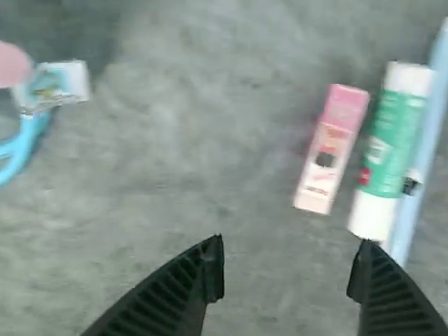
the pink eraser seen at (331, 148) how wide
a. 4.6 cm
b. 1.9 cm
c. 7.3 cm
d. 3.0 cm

b

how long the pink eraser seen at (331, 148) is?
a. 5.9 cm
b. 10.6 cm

a

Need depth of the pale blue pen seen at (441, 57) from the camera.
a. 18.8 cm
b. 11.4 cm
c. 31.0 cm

a

